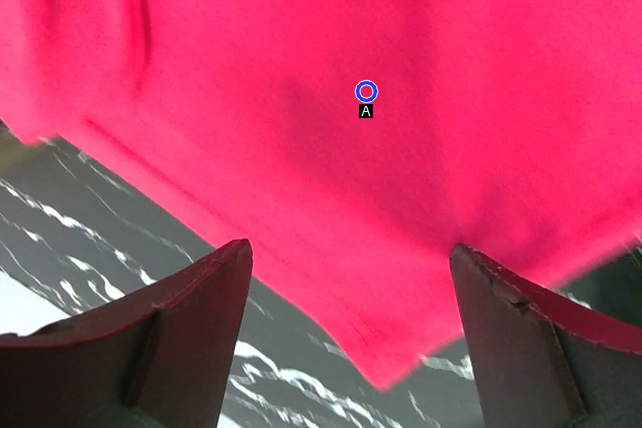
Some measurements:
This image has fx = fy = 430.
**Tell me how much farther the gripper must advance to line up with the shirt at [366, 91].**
0.029m

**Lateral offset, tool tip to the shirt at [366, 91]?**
0.005m to the right

